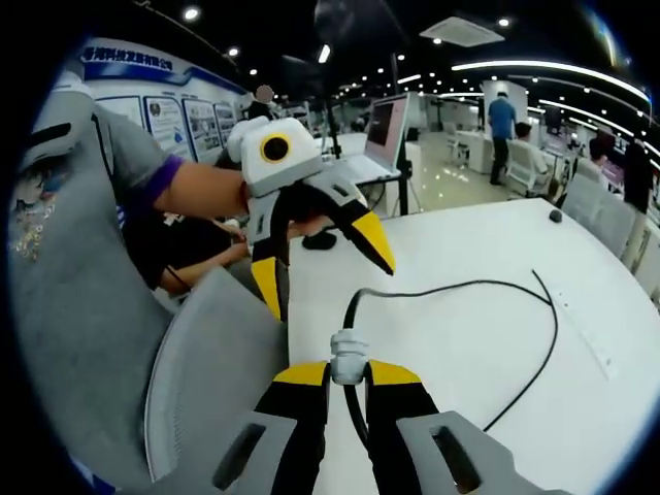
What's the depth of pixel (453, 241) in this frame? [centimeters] 54.1 centimeters
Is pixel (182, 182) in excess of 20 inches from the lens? no
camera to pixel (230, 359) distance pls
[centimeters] 26.8 centimeters
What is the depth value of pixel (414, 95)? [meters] 4.170 meters
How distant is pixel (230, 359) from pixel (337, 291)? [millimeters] 256 millimeters
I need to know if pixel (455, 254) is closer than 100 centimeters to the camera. yes
